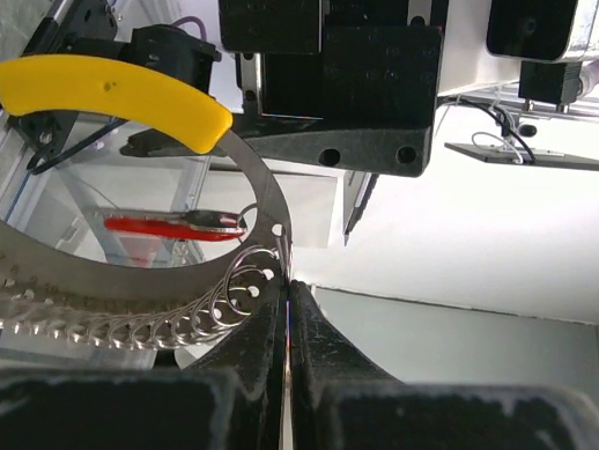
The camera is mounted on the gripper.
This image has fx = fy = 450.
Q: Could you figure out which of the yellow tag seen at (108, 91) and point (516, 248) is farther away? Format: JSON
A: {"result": "point (516, 248)"}
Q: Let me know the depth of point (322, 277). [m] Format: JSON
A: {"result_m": 2.384}
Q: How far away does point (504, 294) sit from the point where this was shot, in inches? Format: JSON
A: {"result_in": 88.4}
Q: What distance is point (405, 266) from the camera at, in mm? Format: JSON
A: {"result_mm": 2063}
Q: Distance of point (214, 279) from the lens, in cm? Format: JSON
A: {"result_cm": 14.6}
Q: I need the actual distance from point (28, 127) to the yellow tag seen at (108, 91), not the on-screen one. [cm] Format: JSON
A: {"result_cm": 33.9}
